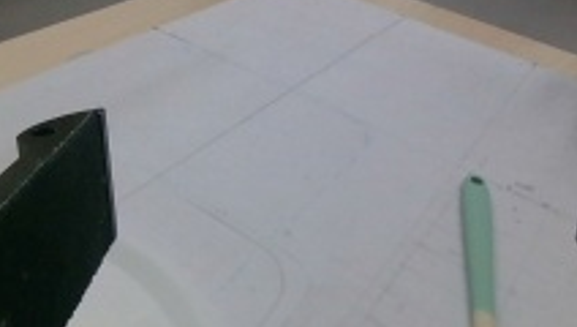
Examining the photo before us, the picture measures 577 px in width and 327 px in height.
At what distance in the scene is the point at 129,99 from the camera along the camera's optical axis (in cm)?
37.5

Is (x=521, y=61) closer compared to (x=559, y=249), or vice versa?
(x=559, y=249)

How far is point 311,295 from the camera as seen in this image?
0.884ft

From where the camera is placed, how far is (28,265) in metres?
0.08

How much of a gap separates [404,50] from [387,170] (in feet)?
0.57

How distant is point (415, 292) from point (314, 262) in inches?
1.90

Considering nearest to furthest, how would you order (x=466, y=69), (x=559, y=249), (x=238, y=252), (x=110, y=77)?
(x=238, y=252) < (x=559, y=249) < (x=110, y=77) < (x=466, y=69)

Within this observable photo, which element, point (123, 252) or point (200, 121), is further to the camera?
point (200, 121)

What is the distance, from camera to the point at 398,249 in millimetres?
301

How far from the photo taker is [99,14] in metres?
0.51

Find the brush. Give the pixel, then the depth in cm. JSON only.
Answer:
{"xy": [474, 290], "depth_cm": 28.2}

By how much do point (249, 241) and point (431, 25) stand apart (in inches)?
13.21

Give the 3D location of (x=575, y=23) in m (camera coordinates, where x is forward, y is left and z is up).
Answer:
(2.493, -1.237, 0.604)

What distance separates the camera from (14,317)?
73 mm

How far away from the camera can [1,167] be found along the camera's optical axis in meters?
0.31

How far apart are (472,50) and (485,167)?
180 millimetres

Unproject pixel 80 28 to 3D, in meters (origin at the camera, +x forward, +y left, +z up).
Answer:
(0.482, 0.173, 0.112)

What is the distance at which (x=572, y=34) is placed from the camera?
239.1 cm
